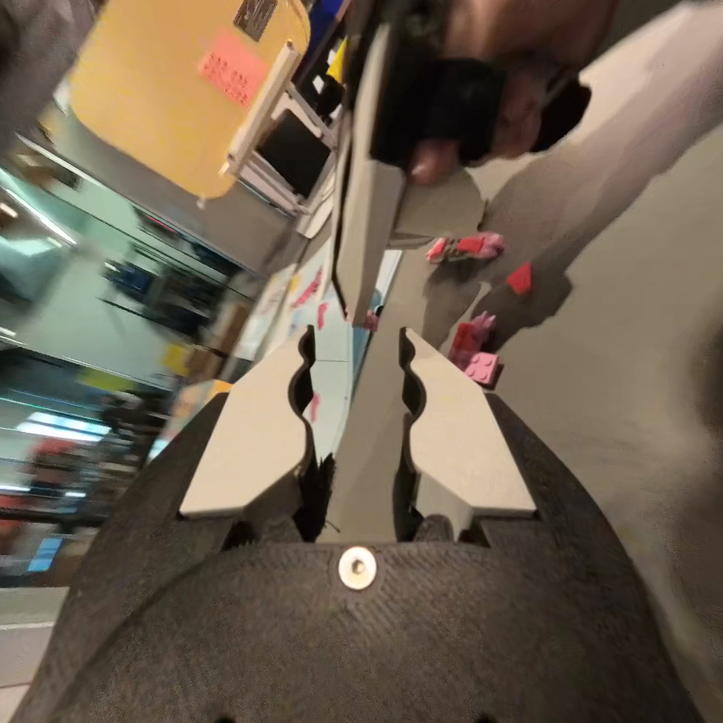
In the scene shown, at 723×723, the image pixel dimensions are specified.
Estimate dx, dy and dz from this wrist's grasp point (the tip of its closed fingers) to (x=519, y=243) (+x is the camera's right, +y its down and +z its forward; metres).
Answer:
(0.102, -0.061, 0.044)

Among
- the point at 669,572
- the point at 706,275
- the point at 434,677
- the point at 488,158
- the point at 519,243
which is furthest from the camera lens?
the point at 519,243

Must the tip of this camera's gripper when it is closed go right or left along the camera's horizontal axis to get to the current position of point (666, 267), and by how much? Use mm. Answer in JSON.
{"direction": "right", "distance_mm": 131}

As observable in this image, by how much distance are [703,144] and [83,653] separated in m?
0.262

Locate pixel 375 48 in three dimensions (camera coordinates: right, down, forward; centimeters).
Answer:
(0.5, -10.9, 10.6)

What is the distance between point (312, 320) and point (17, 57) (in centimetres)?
456.6

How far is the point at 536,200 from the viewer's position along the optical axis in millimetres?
200

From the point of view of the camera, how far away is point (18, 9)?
2.504 meters

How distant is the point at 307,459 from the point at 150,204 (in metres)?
4.662

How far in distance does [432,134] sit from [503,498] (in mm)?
117

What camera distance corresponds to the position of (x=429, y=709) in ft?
0.122

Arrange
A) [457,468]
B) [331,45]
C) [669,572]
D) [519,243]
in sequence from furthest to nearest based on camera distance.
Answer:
[331,45] > [519,243] > [669,572] > [457,468]

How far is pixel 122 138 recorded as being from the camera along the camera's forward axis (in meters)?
0.448

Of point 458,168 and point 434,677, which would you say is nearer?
point 434,677

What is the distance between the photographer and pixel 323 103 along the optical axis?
2669 millimetres

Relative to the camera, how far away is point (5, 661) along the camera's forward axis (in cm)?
205.0

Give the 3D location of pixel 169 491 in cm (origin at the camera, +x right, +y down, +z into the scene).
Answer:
(-4.1, 2.8, 6.5)

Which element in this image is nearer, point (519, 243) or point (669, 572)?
point (669, 572)

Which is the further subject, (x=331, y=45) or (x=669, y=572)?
(x=331, y=45)

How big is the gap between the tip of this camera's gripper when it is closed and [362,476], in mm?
117

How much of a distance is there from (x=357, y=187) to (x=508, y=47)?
80 millimetres

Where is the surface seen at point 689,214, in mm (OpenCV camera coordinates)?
(143, -64, 133)

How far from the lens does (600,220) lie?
162 mm

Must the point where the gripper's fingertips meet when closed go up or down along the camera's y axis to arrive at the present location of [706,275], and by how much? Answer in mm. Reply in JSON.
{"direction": "up", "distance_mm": 19}

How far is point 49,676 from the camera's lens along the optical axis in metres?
0.042

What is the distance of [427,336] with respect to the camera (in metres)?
0.225

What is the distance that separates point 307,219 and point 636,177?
575mm
